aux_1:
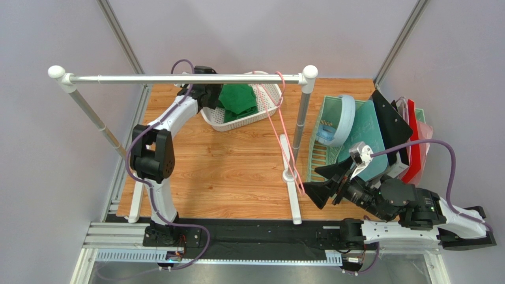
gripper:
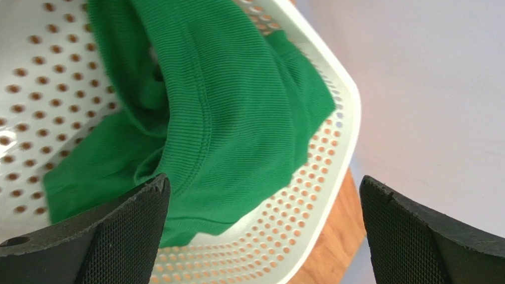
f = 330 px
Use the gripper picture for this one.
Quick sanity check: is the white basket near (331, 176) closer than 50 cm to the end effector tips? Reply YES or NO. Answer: YES.
